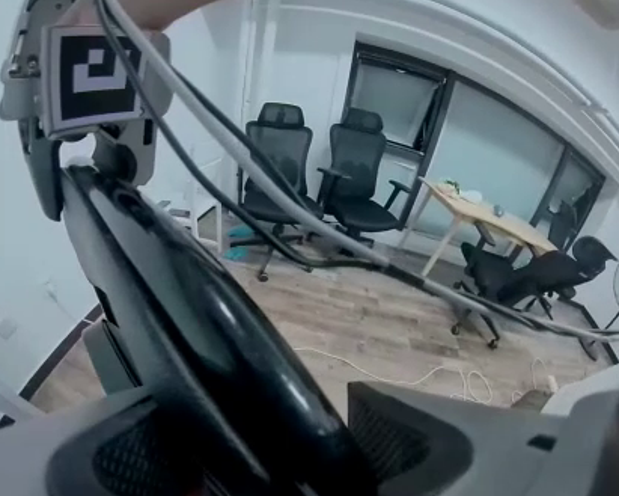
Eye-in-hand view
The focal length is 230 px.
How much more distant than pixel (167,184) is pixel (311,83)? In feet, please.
1.1 feet

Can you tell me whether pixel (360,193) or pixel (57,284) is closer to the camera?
pixel (57,284)

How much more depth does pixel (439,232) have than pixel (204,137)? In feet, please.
2.8 feet

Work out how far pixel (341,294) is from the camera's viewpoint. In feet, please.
5.3 feet

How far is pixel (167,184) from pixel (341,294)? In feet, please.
5.0 feet

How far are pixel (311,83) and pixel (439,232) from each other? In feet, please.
7.0 feet

